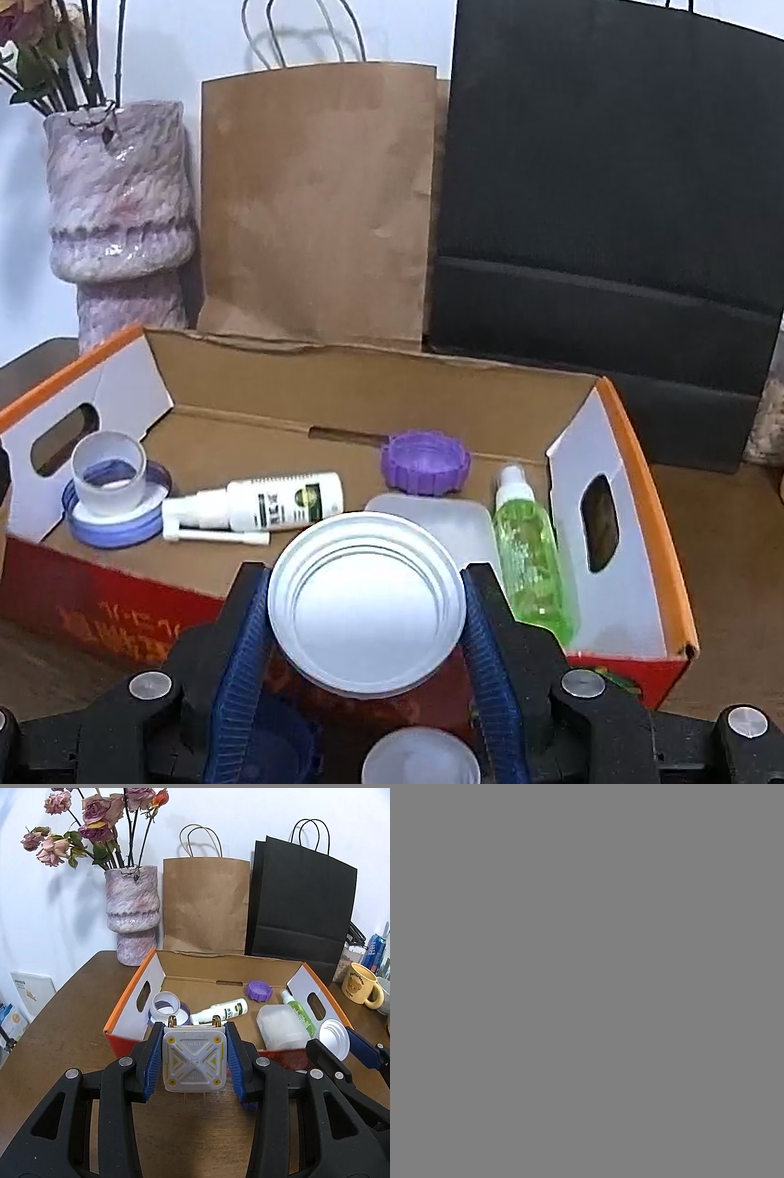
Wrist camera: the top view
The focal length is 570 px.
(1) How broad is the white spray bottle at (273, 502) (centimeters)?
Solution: 3.4cm.
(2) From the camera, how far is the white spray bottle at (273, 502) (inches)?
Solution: 11.3in.
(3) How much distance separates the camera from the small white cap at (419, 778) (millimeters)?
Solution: 166mm.
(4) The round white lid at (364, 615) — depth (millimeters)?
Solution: 112mm.
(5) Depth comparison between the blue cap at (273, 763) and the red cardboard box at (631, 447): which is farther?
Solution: The red cardboard box.
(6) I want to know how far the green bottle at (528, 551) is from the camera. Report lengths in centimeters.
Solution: 24.8cm.
